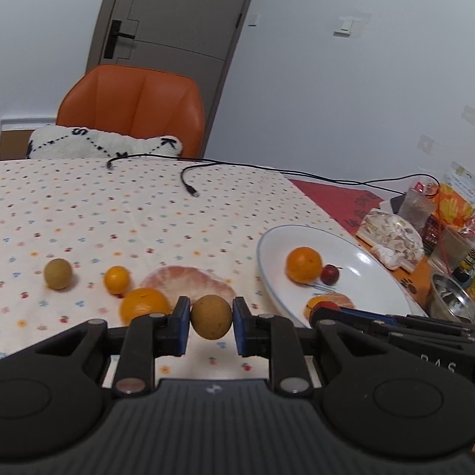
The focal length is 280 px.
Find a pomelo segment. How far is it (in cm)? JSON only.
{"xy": [189, 281], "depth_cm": 25.2}
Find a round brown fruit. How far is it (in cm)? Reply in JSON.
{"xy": [211, 316], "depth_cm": 13.6}
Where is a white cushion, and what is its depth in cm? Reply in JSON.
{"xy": [103, 144], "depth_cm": 73.8}
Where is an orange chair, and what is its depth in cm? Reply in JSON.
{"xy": [133, 106], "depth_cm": 82.4}
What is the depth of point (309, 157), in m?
1.15
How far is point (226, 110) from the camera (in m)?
1.66
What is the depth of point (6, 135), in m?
1.14
